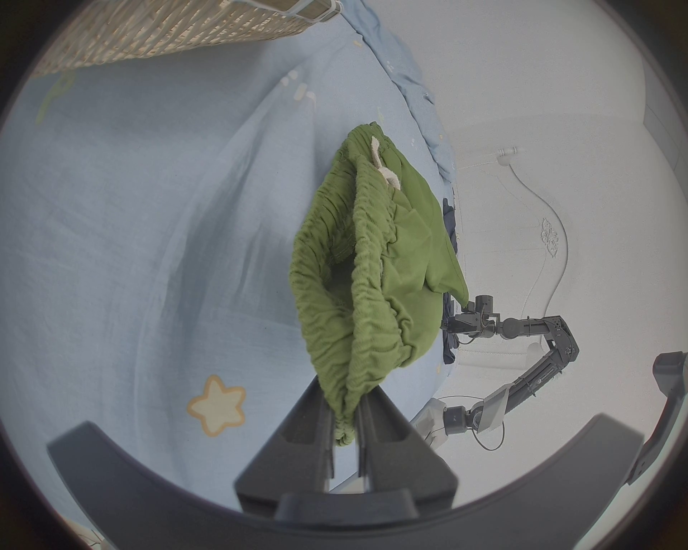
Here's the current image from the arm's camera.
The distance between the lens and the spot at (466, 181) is 1.044 m.
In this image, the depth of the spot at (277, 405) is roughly 0.107 m.
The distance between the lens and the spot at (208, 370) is 0.078 m.
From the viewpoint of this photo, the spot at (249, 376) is 0.096 m away.
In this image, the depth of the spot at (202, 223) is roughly 0.080 m.
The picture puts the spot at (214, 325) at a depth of 0.084 m.
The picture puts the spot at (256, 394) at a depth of 0.097 m.
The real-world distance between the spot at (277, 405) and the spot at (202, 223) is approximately 0.123 m.
